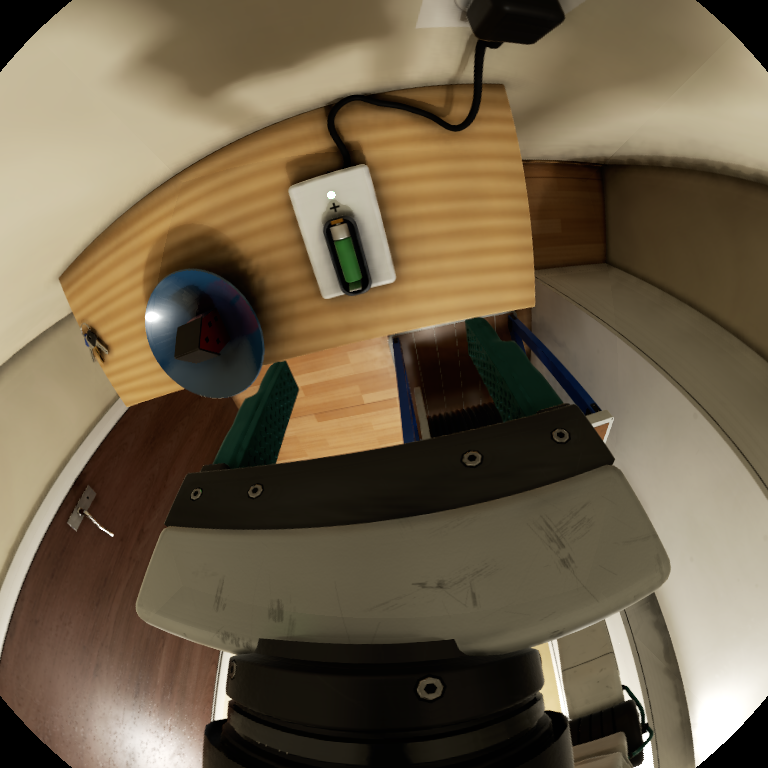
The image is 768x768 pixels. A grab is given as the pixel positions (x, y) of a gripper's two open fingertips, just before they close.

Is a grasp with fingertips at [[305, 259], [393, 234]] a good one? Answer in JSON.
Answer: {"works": true}

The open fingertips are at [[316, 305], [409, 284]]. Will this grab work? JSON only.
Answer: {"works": false, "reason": "slips"}

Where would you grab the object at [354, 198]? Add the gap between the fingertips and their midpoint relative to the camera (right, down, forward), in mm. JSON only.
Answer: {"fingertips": [[296, 245], [393, 218]], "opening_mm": 90, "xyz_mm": [-35, -134, 236]}

